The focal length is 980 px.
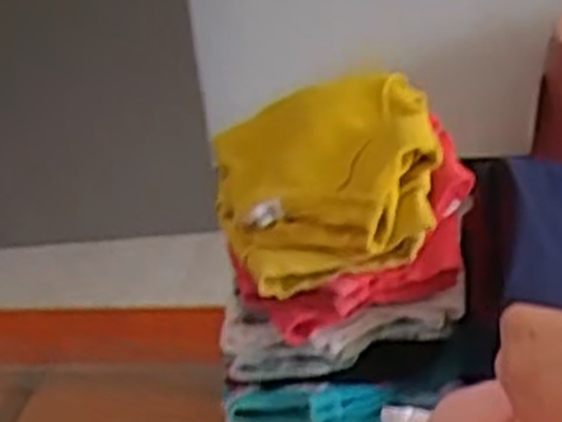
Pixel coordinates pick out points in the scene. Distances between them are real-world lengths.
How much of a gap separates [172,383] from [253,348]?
259mm

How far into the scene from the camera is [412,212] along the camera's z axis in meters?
0.740

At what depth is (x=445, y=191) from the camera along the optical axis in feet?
2.481

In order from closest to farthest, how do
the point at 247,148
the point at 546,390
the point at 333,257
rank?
the point at 546,390, the point at 333,257, the point at 247,148

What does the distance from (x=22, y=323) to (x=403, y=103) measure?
58.7 cm

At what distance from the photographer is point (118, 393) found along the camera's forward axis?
103.9 cm

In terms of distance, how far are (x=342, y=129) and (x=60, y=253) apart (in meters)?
1.781

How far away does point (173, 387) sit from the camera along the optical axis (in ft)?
3.387

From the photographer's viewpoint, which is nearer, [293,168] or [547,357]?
[547,357]

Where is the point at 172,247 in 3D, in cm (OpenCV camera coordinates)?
(-26.6, 8.9, 243.5)

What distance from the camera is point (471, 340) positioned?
2.575ft

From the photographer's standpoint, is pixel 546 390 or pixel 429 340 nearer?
pixel 546 390

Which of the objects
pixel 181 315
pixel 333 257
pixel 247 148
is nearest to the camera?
pixel 333 257

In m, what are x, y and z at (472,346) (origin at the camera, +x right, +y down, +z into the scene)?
(0.154, 0.109, 0.788)

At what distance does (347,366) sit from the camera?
2.567 ft

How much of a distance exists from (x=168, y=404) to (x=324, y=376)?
276mm

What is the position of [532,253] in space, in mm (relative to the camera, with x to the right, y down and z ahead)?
(190, 32, 734)

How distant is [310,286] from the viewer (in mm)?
739

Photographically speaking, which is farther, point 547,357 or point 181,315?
point 181,315

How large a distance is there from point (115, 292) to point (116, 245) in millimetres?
155

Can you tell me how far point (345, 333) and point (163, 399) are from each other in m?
0.311

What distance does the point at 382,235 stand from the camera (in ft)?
2.388

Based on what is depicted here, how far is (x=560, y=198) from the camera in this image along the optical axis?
2.509 feet
